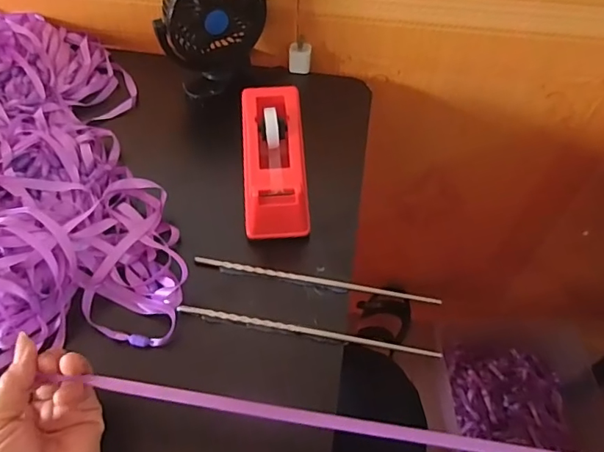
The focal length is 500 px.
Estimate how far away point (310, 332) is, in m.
0.411
